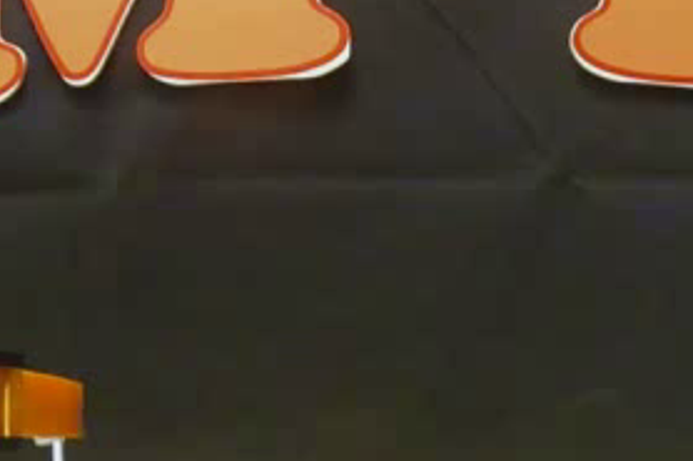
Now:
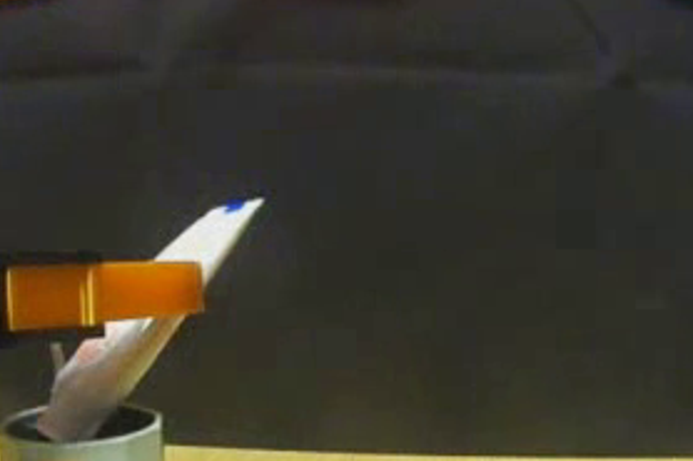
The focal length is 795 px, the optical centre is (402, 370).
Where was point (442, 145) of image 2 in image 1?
[385, 251]
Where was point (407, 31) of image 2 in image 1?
[349, 142]
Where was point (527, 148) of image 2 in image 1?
[467, 249]
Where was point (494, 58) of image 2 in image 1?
[432, 163]
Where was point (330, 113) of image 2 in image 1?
[276, 223]
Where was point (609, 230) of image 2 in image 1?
[550, 324]
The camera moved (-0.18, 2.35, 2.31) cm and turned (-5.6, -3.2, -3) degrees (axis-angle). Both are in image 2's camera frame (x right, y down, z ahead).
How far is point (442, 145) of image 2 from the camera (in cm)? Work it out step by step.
Same point in image 1: (385, 251)
Lens distortion: too large to triangulate
Estimated depth ≈ 50.1 cm
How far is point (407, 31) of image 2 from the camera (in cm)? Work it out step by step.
Same point in image 1: (349, 142)
Lens distortion: too large to triangulate
Estimated depth ≈ 47.3 cm
